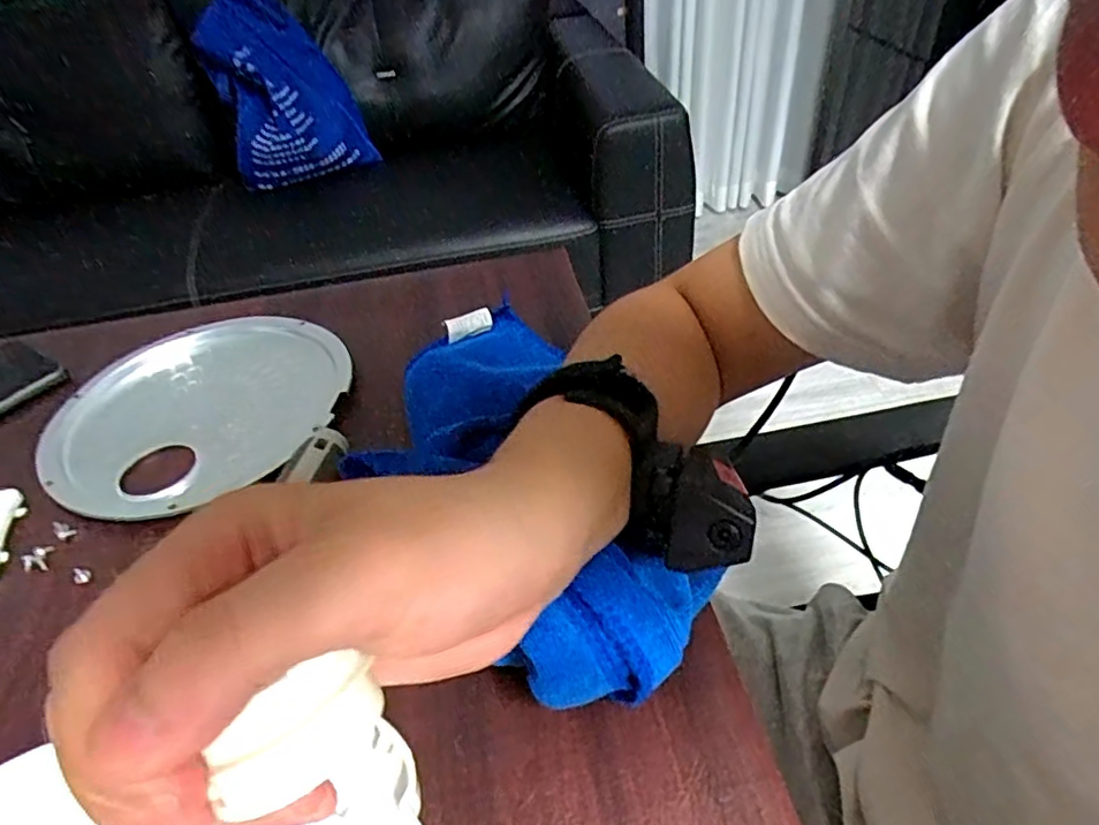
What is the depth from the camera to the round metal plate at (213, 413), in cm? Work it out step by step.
Edges: (39, 485), (348, 349)
Physical span across the view ≈ 21.7 cm
Span in pixels = √((348 - 39)² + (485 - 349)²) = 338 px
Focal length ≈ 650 px
Depth = focal length · physical span / span in pixels = 650 · 21.7 / 338 = 41.7 cm
